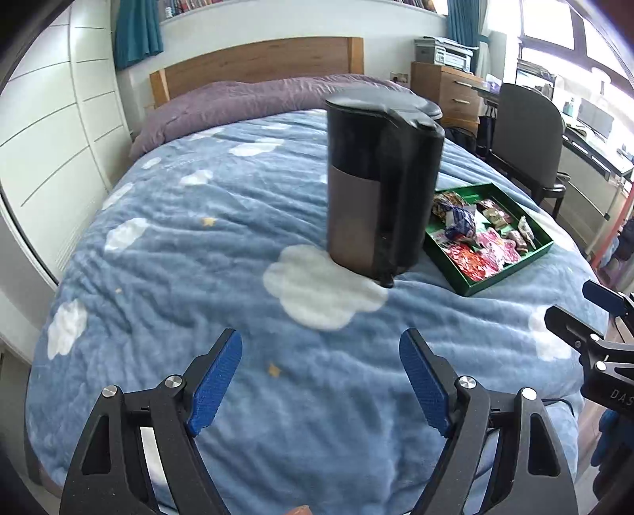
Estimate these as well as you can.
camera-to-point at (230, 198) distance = 47.8 cm
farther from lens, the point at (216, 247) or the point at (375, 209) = the point at (216, 247)
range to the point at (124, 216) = 50.4 cm
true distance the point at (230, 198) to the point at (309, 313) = 32.3 cm
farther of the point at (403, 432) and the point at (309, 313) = the point at (309, 313)
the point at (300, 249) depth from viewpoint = 36.8 cm
